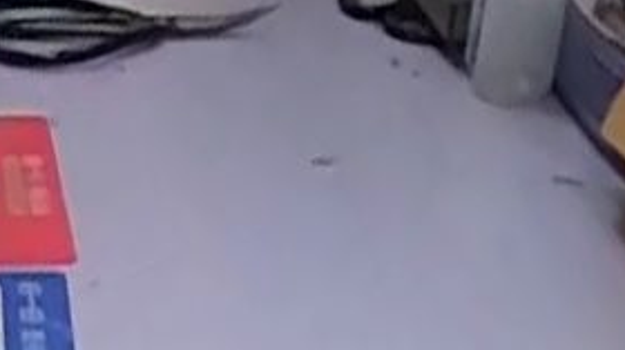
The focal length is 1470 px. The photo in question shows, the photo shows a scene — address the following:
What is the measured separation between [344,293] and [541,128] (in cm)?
15.0

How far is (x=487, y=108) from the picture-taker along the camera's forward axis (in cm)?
86.5

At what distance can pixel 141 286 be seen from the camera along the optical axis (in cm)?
85.3

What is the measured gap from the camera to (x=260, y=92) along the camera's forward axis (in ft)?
2.87

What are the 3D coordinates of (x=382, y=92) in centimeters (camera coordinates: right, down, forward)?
(4.1, -4.9, 87.2)

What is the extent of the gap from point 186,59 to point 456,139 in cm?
16.3

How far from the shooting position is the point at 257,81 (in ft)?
2.87

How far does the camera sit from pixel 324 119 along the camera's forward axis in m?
0.87

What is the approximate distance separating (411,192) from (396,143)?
3.3 centimetres

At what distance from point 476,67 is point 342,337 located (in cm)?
18.2

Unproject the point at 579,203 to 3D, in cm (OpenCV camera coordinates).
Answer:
(15.1, 1.6, 84.4)

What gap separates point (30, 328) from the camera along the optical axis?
60.9cm

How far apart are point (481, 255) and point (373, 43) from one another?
14.4cm

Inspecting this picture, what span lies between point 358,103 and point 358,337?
0.14 m

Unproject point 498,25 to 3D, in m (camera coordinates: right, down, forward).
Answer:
(0.104, -0.084, 0.831)

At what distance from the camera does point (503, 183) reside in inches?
33.77

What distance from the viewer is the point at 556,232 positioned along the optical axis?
2.790 feet

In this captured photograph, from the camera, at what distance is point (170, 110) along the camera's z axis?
0.86 m
